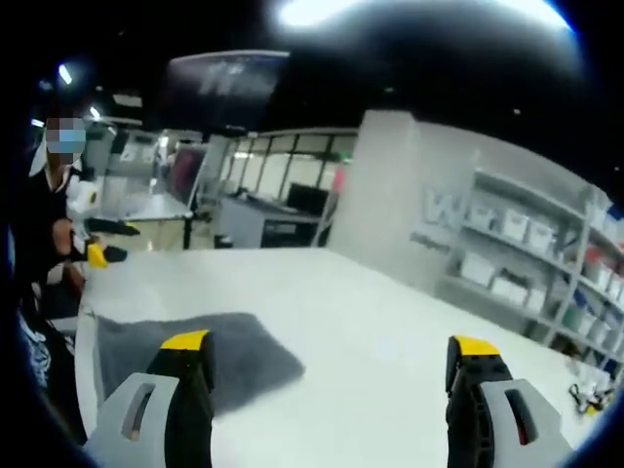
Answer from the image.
Q: Which is nearest the camera out of point (414,258) and point (435,375)?
A: point (435,375)
Q: Which is nearest the camera out of point (441,234) and point (413,354)?
A: point (413,354)
Q: Which is nearest the camera out of point (427,249) and point (170,266)?
A: point (170,266)
Q: Please tell me the depth of point (422,193) as seen from the camera.
A: 2.42 m
Q: What's the distance between point (422,193) and point (414,258)?
A: 0.86 m
Q: What's the length of the vector from point (413,354) to point (170,266)?
A: 0.70 m
